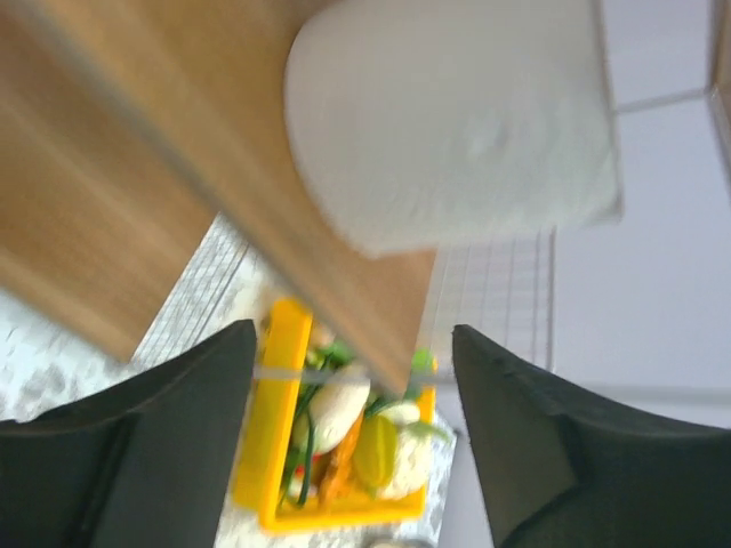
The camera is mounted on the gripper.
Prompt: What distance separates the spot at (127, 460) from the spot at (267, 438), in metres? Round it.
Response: about 0.39 m

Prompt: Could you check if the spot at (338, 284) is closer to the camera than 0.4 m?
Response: yes

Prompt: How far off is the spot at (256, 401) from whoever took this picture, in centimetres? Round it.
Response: about 48 cm

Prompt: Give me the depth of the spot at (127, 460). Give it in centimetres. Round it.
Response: about 7 cm

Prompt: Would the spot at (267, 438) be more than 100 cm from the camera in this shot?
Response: no

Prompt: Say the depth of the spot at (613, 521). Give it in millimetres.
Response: about 60 mm

